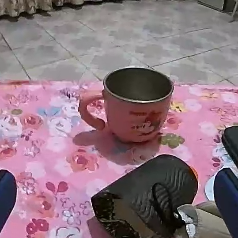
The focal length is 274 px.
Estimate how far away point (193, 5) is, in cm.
261.8
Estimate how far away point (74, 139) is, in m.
0.326
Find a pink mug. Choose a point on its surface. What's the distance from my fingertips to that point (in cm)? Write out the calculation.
Where the fingertips would meet: pixel (113, 170), depth ≈ 13.1 cm
Pink mug: pixel (136, 111), depth ≈ 28.2 cm
Ahead = object depth - fingertip depth = 28.2 - 13.1 = 15.1 cm
Right of the fingertips ≈ 2.4 cm
Down from the fingertips ≈ -2.3 cm
Total distance = √(ahead² + right² + down²) = √(15.1² + 2.4² + (-2.3)²) = 15.5 cm
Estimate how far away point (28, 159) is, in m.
0.295
